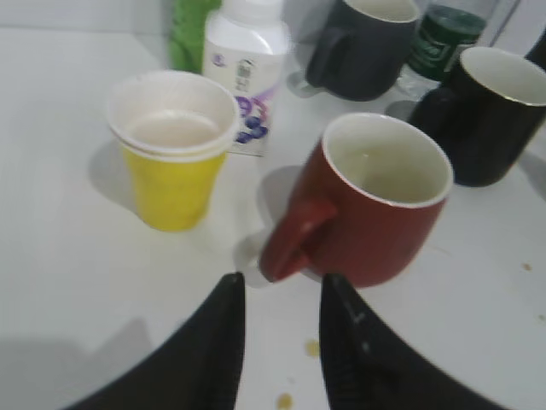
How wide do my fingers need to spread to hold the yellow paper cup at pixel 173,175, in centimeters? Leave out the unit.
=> 6.3
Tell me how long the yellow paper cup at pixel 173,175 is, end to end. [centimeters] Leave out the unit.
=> 9.4
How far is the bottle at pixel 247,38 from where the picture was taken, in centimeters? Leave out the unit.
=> 27.2
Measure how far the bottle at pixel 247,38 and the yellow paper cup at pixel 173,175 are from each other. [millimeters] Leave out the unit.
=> 107
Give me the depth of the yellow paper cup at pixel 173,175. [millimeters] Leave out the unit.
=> 227
